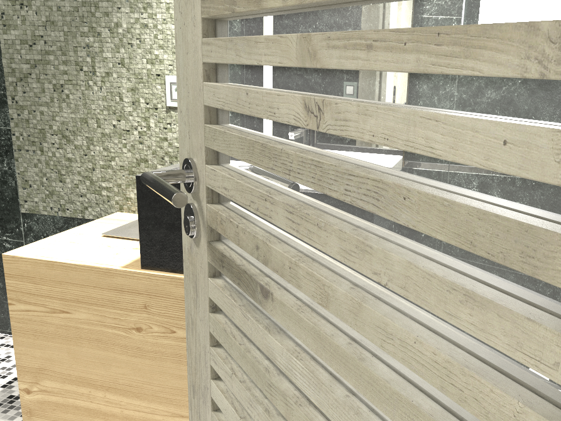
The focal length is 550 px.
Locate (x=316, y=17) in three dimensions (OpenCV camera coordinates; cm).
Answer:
(4, -21, 61)

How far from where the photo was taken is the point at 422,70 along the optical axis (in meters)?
0.43

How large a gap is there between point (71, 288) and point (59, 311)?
11 centimetres

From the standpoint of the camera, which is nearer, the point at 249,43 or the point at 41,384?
the point at 249,43

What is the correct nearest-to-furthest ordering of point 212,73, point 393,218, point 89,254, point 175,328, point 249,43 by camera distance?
point 393,218 < point 249,43 < point 212,73 < point 175,328 < point 89,254

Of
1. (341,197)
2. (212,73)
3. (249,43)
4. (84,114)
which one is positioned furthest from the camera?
(84,114)

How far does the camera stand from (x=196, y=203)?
99cm

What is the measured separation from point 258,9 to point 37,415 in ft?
6.77

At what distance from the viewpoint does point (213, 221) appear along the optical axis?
3.03 ft

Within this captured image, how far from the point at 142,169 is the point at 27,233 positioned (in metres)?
0.74

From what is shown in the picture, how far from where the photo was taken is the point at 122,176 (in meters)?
2.65

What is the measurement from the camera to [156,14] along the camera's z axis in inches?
94.7

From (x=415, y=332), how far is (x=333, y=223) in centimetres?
16

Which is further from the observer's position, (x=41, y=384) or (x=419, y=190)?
(x=41, y=384)

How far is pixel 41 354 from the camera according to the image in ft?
7.13

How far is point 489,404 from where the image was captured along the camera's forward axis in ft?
1.31

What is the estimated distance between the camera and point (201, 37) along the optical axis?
34.9 inches

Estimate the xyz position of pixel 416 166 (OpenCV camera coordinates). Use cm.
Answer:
(12, -4, 48)

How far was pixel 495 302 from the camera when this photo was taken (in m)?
0.38

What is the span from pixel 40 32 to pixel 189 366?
2.02 m

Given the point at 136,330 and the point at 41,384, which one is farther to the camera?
the point at 41,384

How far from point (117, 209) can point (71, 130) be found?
404mm

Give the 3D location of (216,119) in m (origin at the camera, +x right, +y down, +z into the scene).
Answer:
(-0.10, -0.15, 0.92)
